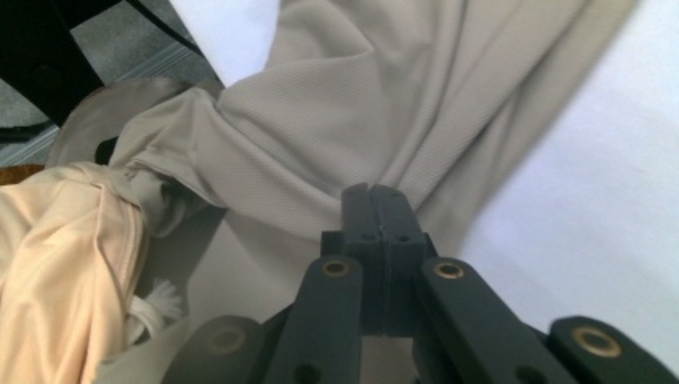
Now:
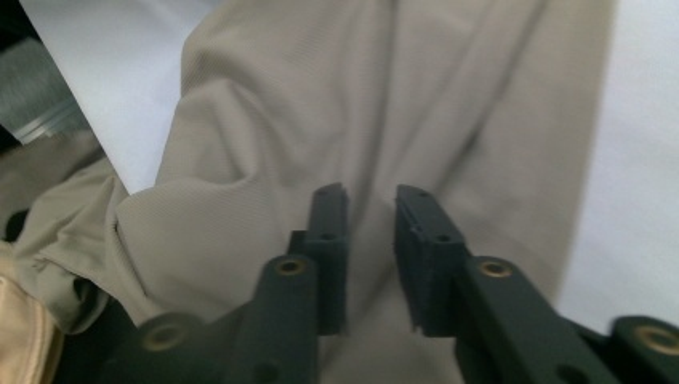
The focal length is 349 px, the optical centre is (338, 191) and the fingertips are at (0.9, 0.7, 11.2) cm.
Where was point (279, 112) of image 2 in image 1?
[376, 19]
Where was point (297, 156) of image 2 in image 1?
[390, 57]
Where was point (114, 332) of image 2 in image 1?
[193, 234]
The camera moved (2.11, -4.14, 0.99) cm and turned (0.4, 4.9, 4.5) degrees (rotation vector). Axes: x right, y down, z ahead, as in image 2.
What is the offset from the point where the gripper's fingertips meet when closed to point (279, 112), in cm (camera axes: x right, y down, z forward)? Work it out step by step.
Same point in image 1: (376, 19)
Lens distortion: small
Corrected for the turn = (376, 19) rotated by (-0.4, -4.9, -4.5) degrees = (333, 21)
Disparity in y = 21 - 112 = -91 px
Pixels from centre = 21 - 191 = -170 px
Depth = (focal length * move down - pixels from centre * move ahead) / disparity = (349 * (-4.14) - (-170) * 0.99) / (-91) = (-1444.86 - (-168.3)) / (-91) = -1276.56 / (-91) = 14.0 cm
Right of the camera = (x - centre x) * depth / focal length = (279 - 338) * 14.0 / 349 = -2.4 cm
Down from the camera = (y - centre y) * depth / focal length = (112 - 191) * 14.0 / 349 = -3.2 cm
From the fingertips = (right, down, depth) - fingertips = (-2.4, -3.2, 14.0) - (0.9, 0.7, 11.2) = (-3.3, -3.9, 2.8) cm
Between the fingers? no
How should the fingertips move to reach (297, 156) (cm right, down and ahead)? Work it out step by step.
Same point in image 1: (390, 57)
Lens distortion: small
Corrected for the turn = (390, 57) rotated by (-0.4, -4.9, -4.5) degrees = (349, 58)
Disparity in y = 58 - 156 = -98 px
Pixels from centre = 58 - 191 = -133 px
Depth = (focal length * move down - pixels from centre * move ahead) / disparity = (349 * (-4.14) - (-133) * 0.99) / (-98) = (-1444.86 - (-131.67)) / (-98) = -1313.19 / (-98) = 13.4 cm
Right of the camera = (x - centre x) * depth / focal length = (297 - 338) * 13.4 / 349 = -1.6 cm
Down from the camera = (y - centre y) * depth / focal length = (156 - 191) * 13.4 / 349 = -1.3 cm
From the fingertips = (right, down, depth) - fingertips = (-1.6, -1.3, 13.4) - (0.9, 0.7, 11.2) = (-2.5, -2.0, 2.2) cm
Between the fingers? no
